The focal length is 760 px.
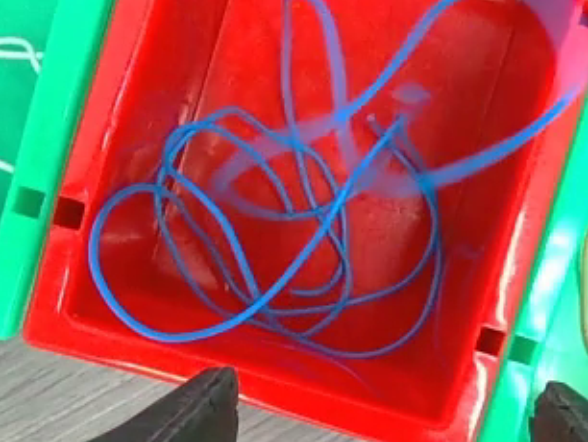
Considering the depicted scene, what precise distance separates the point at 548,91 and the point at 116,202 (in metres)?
0.118

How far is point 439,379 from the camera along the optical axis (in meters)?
0.211

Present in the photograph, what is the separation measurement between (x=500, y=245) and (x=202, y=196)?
110 millimetres

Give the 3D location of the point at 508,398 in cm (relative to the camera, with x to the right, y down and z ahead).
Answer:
(5.7, 4.7, 19.2)

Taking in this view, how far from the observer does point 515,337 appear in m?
0.191

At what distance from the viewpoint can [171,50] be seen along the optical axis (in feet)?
0.736

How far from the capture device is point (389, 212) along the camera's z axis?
10.60 inches

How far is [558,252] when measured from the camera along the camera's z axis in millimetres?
192

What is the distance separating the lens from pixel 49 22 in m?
0.275

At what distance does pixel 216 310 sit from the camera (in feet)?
0.872

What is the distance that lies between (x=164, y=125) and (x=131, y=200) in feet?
0.092

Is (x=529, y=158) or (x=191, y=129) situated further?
(x=191, y=129)

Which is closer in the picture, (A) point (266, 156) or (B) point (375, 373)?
(B) point (375, 373)

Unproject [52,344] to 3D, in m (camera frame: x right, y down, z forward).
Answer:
(-0.060, 0.032, 0.196)

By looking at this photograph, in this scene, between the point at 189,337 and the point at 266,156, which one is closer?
the point at 189,337

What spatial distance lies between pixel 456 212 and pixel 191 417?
163 millimetres

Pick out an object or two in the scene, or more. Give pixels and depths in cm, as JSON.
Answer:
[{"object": "red bin", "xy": [143, 75], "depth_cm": 20.6}]

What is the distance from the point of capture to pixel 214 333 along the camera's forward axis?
21.1 centimetres
